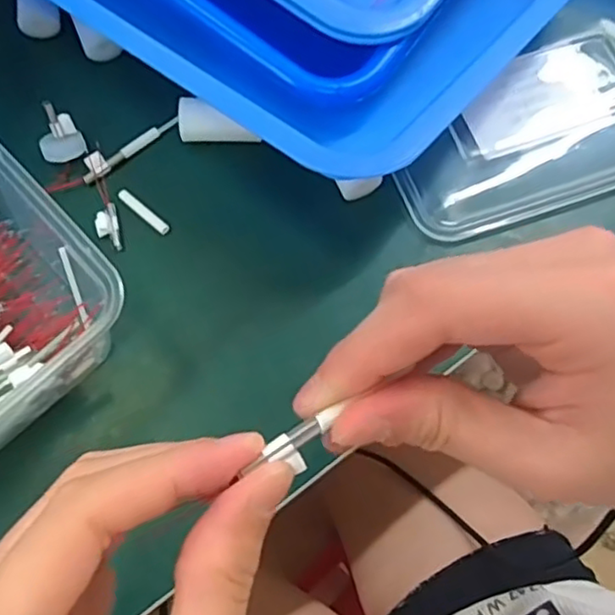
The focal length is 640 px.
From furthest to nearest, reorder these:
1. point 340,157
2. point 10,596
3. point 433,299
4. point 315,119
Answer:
1. point 315,119
2. point 340,157
3. point 433,299
4. point 10,596

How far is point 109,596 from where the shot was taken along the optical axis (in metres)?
0.17

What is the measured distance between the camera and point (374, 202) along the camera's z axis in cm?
31.6

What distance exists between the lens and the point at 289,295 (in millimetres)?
310

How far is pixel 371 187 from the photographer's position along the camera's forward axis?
0.31 m

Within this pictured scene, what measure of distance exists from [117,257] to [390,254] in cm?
13.1

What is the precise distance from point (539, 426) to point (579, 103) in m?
0.23

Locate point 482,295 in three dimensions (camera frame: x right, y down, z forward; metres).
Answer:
(0.039, -0.003, 0.143)

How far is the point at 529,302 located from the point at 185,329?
19.3 cm

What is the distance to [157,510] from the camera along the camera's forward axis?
0.14m

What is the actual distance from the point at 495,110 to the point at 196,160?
0.15m

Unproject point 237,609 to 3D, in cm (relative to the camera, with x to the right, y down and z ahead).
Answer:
(-1.5, 6.7, 13.8)

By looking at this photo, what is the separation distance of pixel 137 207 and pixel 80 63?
9.2cm

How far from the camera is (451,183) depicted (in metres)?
0.32

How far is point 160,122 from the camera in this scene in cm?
32.8

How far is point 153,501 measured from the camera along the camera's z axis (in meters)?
0.13

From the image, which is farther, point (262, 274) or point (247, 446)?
point (262, 274)

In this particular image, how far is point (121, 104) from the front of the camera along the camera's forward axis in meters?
0.33

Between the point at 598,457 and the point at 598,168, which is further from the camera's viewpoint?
the point at 598,168

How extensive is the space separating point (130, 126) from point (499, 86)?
0.19m

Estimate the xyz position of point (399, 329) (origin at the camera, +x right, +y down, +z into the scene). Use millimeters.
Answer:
(21, 5, 145)

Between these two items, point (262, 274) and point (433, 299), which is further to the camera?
point (262, 274)

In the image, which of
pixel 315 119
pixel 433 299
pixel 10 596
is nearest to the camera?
pixel 10 596
